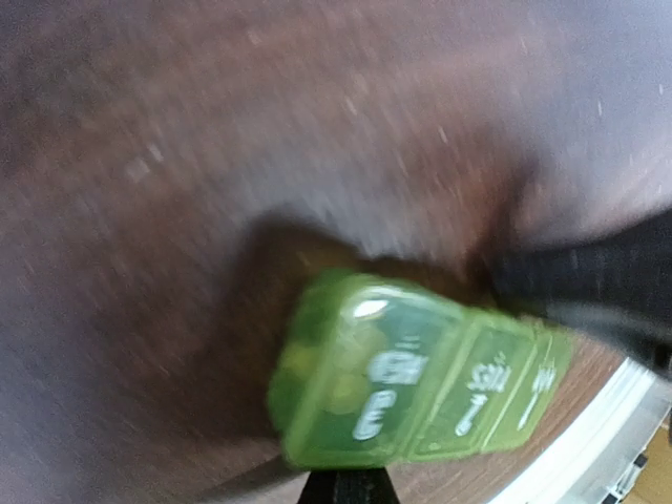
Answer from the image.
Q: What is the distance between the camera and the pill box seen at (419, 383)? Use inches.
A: 2.6 in
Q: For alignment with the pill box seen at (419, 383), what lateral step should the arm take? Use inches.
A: 0.5 in to the right
